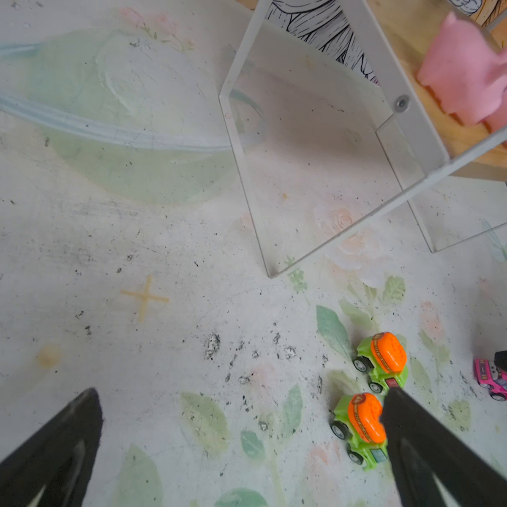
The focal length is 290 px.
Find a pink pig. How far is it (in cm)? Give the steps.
Pixel: (466, 74)
Endpoints: (428, 49), (502, 94)
Size in pixels = sqrt((502 - 428)^2 + (94 - 49)^2) = 87 px
Actual size ≈ 4.0 cm
Depth = focal length * actual size / size in pixels = 290 * 4.0 / 87 = 13.3 cm
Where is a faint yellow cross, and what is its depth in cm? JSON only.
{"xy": [145, 296], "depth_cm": 20.5}
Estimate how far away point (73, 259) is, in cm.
19.3
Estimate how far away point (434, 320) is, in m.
0.349
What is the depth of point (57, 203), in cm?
20.1
